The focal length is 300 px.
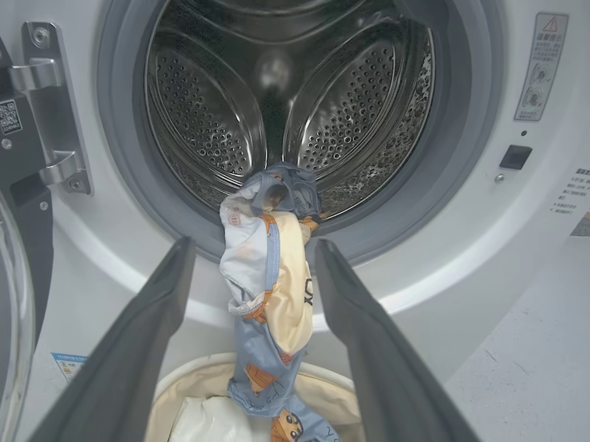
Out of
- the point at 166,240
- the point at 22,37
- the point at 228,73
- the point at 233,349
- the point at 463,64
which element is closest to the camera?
the point at 22,37

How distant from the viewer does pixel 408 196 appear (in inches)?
13.15

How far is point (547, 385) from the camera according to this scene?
673mm

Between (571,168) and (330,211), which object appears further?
(330,211)

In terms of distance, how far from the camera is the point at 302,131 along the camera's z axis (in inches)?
24.20

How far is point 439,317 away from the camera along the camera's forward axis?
15.55 inches

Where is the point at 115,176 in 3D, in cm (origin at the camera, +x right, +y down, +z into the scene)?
(-16.6, -4.1, 26.2)

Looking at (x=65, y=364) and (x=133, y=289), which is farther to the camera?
(x=65, y=364)

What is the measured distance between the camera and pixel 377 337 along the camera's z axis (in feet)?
0.236

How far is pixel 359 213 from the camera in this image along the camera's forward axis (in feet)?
1.242

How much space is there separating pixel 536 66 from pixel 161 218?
350 millimetres

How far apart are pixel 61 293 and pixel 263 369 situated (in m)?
0.245

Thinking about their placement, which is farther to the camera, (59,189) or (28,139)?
(59,189)

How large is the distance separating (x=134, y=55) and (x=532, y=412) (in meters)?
0.862

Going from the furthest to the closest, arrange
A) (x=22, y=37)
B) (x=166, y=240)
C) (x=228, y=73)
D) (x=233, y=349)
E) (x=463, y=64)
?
(x=228, y=73)
(x=233, y=349)
(x=166, y=240)
(x=463, y=64)
(x=22, y=37)

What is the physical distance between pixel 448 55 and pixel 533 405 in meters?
0.710

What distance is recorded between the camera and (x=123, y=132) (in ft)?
0.788

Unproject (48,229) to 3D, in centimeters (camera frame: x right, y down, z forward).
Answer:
(-20.2, 0.7, 22.6)

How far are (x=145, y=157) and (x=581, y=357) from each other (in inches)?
40.01

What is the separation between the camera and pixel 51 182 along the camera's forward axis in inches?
8.84

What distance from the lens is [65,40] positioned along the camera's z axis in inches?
7.62

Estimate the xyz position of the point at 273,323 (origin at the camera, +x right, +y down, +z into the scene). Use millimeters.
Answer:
(-23, 105, 309)

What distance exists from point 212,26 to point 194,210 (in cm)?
35.0
